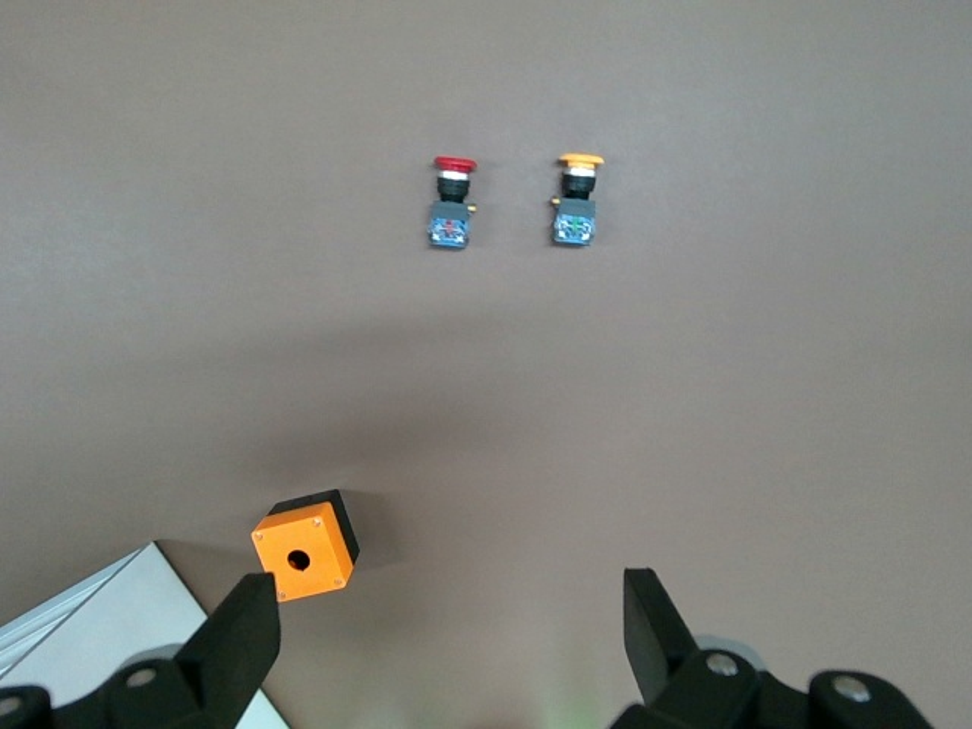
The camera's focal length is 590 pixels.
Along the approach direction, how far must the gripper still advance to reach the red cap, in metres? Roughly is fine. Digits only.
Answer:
0.37
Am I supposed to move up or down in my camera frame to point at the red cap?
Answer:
up
